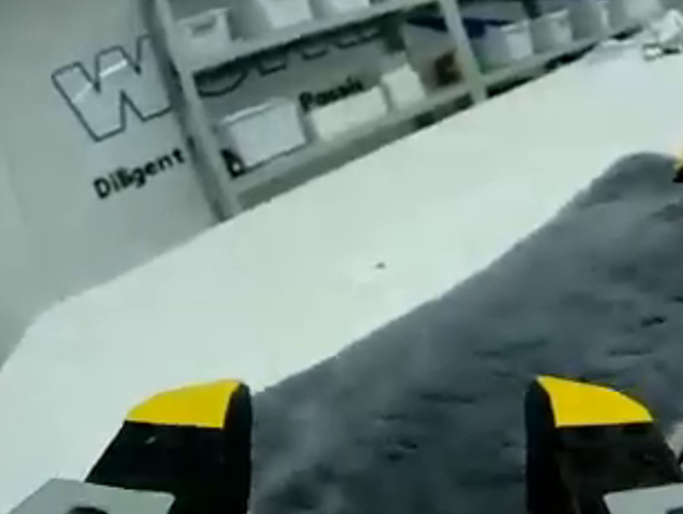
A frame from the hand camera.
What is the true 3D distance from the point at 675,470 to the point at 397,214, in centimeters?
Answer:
48.8 centimeters
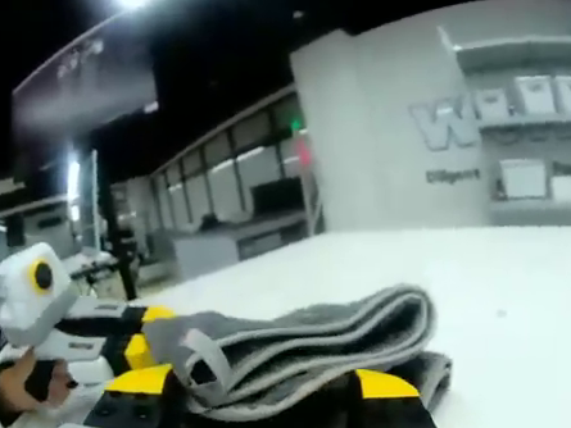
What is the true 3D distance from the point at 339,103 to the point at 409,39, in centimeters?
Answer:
106.0 centimeters
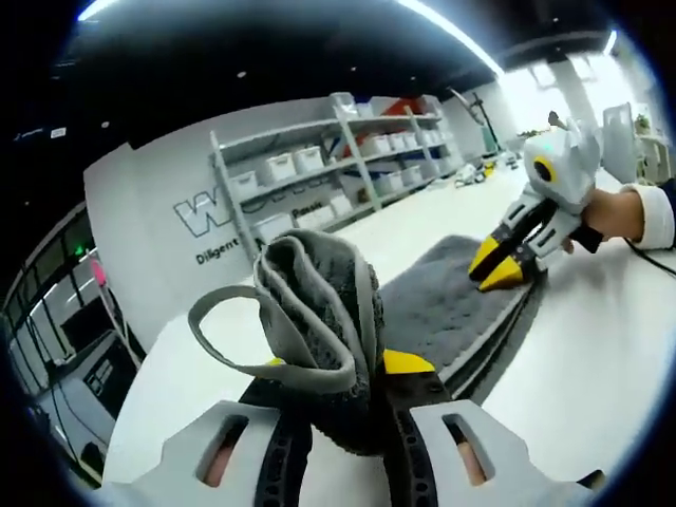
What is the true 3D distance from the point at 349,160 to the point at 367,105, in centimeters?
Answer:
112.3 centimeters
